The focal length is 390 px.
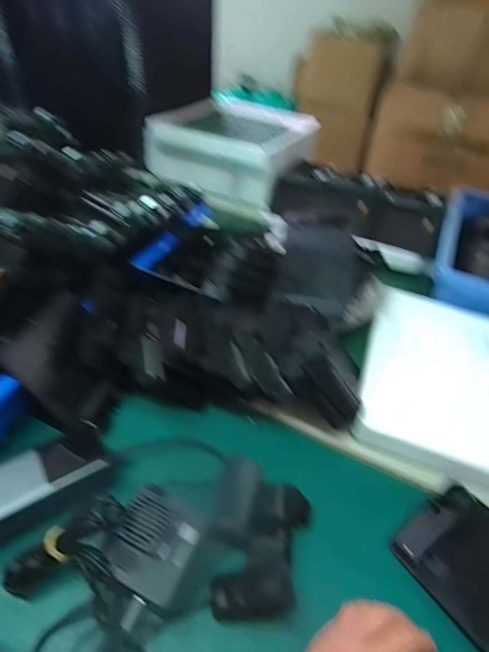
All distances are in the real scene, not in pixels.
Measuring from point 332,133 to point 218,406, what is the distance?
2110 millimetres

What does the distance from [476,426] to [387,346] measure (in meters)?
0.146

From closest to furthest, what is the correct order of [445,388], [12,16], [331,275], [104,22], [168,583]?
[168,583] < [445,388] < [331,275] < [104,22] < [12,16]

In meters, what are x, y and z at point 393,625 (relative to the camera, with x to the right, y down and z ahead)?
(0.114, 0.230, 0.300)

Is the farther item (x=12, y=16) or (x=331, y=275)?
(x=12, y=16)

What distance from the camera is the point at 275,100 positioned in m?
2.247

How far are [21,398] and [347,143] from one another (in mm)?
2261

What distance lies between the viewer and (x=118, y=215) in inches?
20.95

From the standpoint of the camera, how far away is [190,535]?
33.3cm

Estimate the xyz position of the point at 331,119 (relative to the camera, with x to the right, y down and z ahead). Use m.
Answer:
(0.472, -1.122, 2.126)

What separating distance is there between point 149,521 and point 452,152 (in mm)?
1950

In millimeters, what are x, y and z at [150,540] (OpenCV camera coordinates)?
(-78, 176, 322)

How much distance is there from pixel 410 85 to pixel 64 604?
2127 mm

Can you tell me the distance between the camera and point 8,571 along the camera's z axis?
0.319m

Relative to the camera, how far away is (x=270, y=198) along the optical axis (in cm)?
85.0

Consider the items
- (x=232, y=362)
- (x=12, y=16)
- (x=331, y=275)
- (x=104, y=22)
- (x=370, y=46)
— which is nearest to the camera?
(x=232, y=362)

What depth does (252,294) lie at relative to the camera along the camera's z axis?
1.704 ft

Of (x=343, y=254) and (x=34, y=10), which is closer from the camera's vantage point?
(x=343, y=254)

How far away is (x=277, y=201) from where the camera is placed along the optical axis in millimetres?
856

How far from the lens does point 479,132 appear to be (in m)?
1.651

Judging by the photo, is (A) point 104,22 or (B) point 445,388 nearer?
(B) point 445,388

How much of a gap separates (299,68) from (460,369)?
2.026 m

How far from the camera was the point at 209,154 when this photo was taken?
87.5 centimetres
